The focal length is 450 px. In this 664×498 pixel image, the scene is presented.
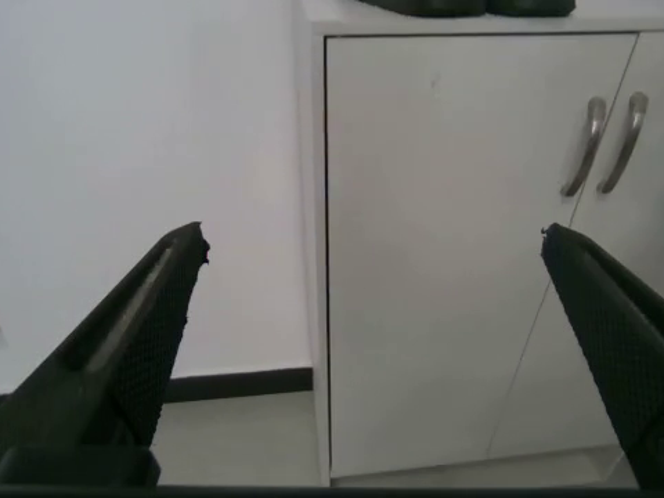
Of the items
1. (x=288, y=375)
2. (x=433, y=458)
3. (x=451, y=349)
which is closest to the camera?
(x=451, y=349)

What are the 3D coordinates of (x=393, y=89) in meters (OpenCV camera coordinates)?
(0.037, -0.096, 0.271)

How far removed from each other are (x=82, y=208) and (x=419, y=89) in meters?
0.431

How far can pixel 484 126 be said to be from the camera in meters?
0.293

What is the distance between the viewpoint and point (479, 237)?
0.345 meters

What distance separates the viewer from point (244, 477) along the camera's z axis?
2.069 ft

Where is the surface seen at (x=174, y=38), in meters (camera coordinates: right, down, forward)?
(-0.156, -0.210, 0.451)

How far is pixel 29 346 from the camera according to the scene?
62.5 cm

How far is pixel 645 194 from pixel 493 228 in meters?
0.123

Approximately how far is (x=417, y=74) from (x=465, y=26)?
3.6cm

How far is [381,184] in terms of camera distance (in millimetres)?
307

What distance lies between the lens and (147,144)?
500 millimetres

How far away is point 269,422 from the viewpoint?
68.7cm

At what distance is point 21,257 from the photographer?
0.554 meters

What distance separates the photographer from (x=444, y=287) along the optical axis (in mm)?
370

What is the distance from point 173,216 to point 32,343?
0.290 metres

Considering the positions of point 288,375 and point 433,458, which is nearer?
point 433,458

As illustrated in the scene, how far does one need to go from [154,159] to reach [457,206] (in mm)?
350

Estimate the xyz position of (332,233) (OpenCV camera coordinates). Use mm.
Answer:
(0, -12, 323)

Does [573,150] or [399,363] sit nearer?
[573,150]

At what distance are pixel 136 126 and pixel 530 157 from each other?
398 millimetres

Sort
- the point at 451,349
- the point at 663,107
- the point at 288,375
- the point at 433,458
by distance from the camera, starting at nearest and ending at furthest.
the point at 663,107
the point at 451,349
the point at 433,458
the point at 288,375

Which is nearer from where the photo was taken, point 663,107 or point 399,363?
point 663,107
